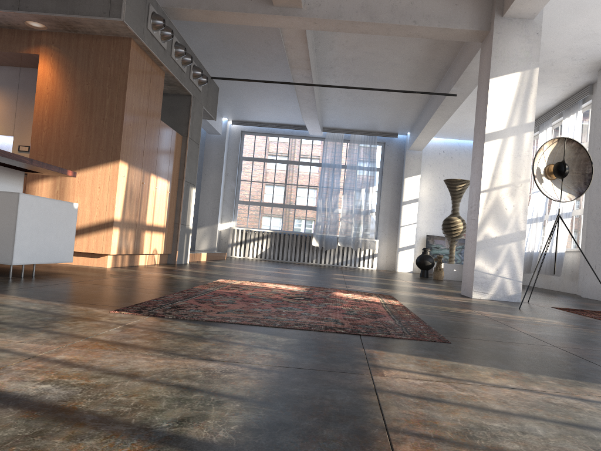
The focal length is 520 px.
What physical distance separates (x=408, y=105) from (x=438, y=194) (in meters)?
3.84

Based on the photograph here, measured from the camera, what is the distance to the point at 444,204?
15230mm

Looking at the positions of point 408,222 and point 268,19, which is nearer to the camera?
point 268,19

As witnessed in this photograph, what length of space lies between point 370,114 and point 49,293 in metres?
10.9

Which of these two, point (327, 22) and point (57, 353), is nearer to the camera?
point (57, 353)

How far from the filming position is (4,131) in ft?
21.9

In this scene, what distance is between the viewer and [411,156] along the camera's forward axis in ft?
48.9

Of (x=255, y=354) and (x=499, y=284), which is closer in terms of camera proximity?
(x=255, y=354)

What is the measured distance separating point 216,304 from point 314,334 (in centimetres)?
104

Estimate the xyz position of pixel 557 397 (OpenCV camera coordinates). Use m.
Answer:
(0.78, 0.54, 1.73)

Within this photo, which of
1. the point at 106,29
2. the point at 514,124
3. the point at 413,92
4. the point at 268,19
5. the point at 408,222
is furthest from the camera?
the point at 408,222

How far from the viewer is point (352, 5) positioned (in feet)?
21.7

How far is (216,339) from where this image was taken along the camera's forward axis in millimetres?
2250

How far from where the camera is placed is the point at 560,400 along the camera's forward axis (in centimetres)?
170

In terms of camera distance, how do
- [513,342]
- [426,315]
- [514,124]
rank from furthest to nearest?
[514,124] → [426,315] → [513,342]

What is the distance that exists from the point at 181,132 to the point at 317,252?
728 cm

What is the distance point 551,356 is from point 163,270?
5025mm

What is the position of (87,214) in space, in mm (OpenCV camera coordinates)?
(-2743, -259, 6054)

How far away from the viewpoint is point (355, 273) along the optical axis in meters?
10.9

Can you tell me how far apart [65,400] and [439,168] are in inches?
581

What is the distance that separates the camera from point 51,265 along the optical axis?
18.6ft

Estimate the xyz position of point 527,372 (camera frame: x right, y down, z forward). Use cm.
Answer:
(83, 55, 211)

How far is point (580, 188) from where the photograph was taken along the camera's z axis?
5.86 meters
